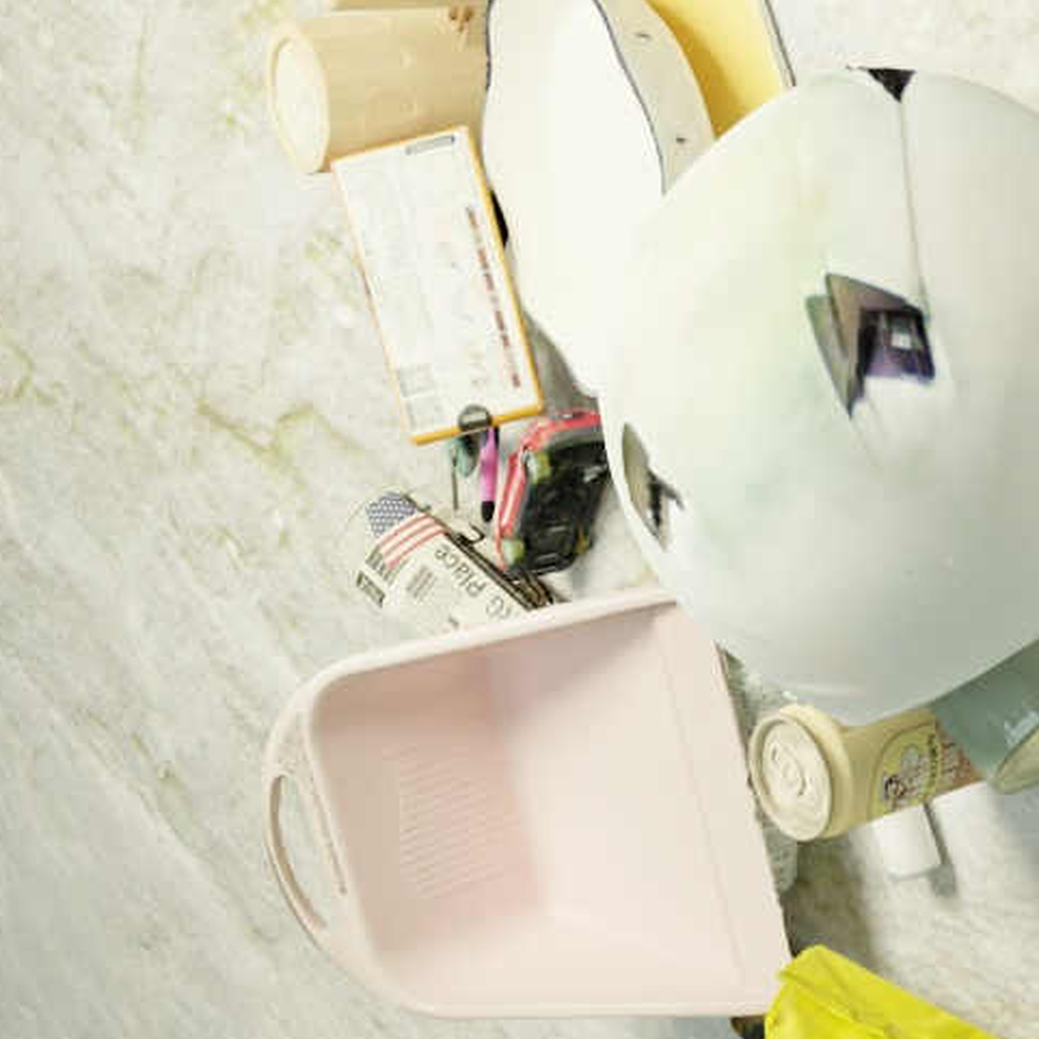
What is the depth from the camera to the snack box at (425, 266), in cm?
104.6
